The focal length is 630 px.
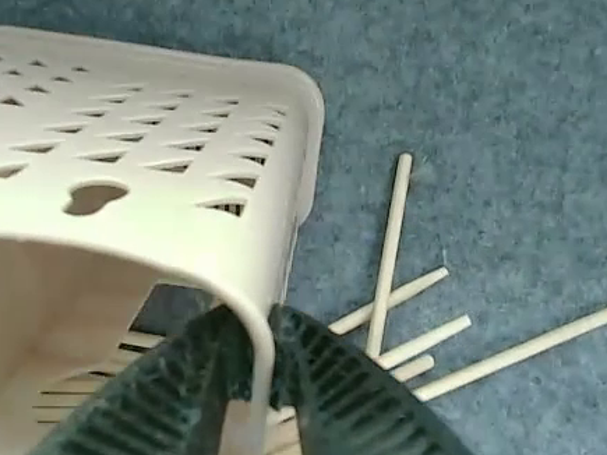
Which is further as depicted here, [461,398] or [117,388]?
[461,398]

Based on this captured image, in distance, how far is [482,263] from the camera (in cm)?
26.6

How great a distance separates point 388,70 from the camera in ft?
0.890

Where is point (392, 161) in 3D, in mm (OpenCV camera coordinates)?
(38, -29, 269)

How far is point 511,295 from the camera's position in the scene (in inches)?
10.42

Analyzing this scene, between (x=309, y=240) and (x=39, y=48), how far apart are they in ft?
0.436

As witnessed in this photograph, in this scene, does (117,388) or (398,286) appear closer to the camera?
(117,388)

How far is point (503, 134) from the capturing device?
0.268 metres

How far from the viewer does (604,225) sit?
0.867 feet

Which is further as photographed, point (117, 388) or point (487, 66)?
point (487, 66)

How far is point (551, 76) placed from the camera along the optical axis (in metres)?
0.268

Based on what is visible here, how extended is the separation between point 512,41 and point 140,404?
0.234 m

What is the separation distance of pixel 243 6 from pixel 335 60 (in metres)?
0.048

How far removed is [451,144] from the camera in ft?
0.881

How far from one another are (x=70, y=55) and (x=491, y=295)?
196 millimetres

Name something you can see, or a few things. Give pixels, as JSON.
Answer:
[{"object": "cream perforated plastic basket", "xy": [90, 144]}]

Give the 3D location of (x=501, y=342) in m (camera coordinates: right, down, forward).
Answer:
(0.082, 0.047, 0.263)

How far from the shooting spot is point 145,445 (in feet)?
0.294
